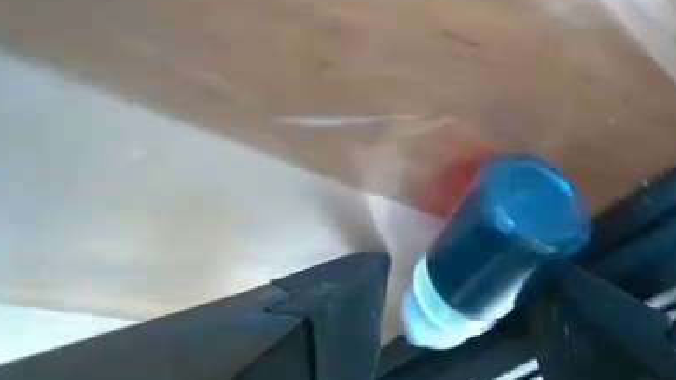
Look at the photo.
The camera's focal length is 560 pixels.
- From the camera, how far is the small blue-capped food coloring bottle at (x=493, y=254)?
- 87 millimeters.
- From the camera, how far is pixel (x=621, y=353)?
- 65 millimeters.
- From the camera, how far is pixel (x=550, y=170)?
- 89 millimeters.
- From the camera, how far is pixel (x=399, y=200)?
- 99 millimeters.
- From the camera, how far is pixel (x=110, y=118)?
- 77 millimeters.
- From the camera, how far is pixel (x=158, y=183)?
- 89 millimeters.
